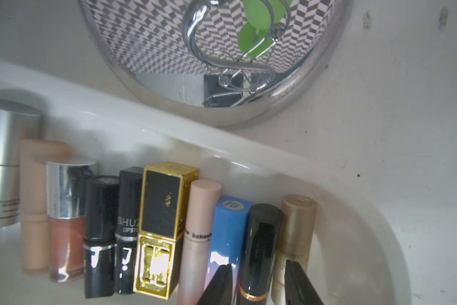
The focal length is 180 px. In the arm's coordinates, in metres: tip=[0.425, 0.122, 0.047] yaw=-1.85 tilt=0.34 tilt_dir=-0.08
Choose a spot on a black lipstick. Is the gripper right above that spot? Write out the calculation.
Black lipstick: at (263, 237)
Spot straight below the gripper: (256, 260)
Offset right in the picture ≈ 0.004 m
Offset up in the picture ≈ 0.014 m
Picture right, in the arm's axes = (cos(yaw), sin(yaw)) = (cos(-1.85), sin(-1.85)) = (-0.276, -0.961)
Picture up, in the arm's axes = (-sin(yaw), cos(yaw)) = (0.961, -0.276)
Move = offset right × picture right + offset up × picture up = 0.004 × (-0.276, -0.961) + 0.014 × (0.961, -0.276) = (0.012, -0.008) m
Target = tip + move = (0.425, 0.122) + (0.012, -0.008) = (0.437, 0.114) m
Length of the move = √(0.012² + (-0.008)²) = 0.014 m
Lined up (within 0.02 m)? 0.014 < 0.02, so yes
